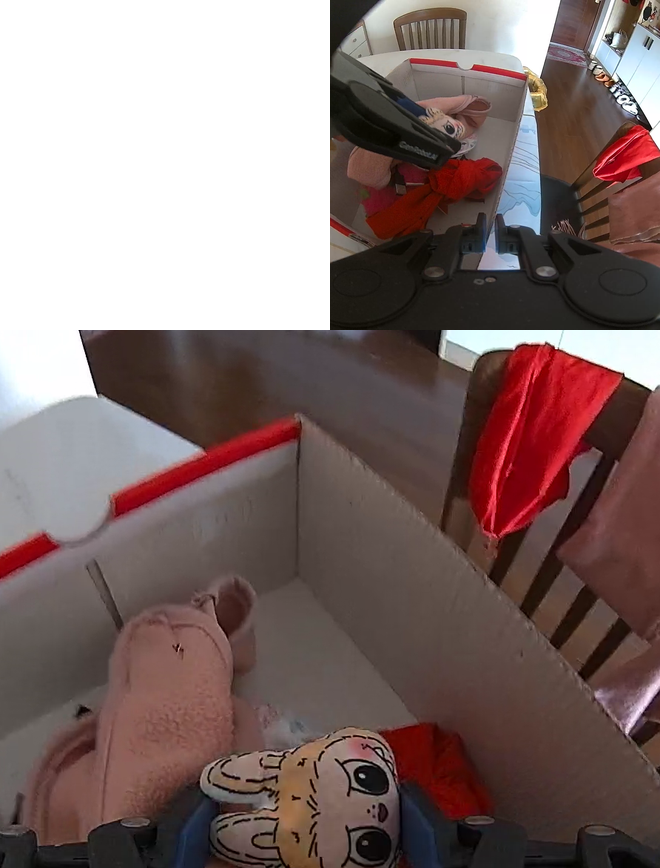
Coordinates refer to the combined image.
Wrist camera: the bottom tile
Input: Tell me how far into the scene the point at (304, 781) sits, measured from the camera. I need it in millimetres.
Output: roughly 123 mm
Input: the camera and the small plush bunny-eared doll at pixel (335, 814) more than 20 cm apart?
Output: no
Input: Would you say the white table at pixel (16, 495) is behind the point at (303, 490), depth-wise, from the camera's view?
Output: yes
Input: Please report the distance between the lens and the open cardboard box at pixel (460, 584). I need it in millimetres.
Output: roughly 182 mm
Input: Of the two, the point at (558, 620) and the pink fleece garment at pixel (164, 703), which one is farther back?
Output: the point at (558, 620)
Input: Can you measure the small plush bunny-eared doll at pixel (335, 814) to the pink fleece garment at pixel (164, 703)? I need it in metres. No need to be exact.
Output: roughly 0.08 m
